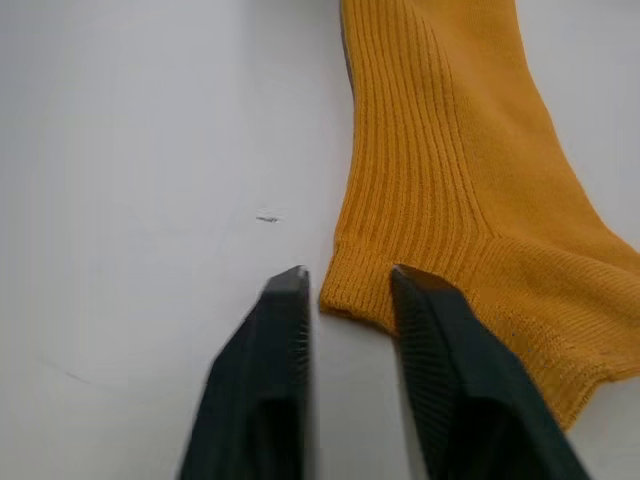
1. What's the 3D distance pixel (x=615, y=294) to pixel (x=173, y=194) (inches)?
around 4.5 inches
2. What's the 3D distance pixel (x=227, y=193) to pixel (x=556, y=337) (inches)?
around 3.5 inches
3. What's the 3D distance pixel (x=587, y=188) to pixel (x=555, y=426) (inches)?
around 4.1 inches
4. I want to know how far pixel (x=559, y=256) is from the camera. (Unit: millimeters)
around 101 millimeters
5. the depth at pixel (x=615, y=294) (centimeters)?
around 9.3 centimeters
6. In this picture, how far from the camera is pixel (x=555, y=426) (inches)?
around 2.2 inches
